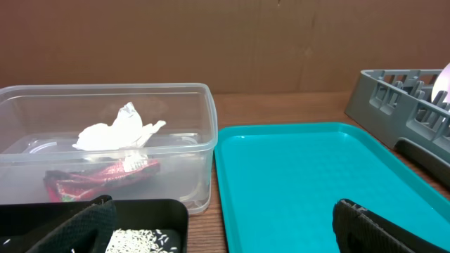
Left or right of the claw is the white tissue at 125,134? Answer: left
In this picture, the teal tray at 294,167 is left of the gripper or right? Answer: right
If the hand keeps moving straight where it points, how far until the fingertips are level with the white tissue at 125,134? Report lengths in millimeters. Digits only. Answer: 232
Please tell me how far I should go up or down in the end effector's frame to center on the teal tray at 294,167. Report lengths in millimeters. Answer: down 152
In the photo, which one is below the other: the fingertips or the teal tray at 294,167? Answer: the fingertips
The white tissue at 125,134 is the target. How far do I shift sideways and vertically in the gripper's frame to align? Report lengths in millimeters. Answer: left 151 and down 89
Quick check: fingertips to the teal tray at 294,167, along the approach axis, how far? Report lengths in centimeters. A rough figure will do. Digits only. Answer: 24
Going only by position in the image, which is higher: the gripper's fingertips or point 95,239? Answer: the gripper's fingertips
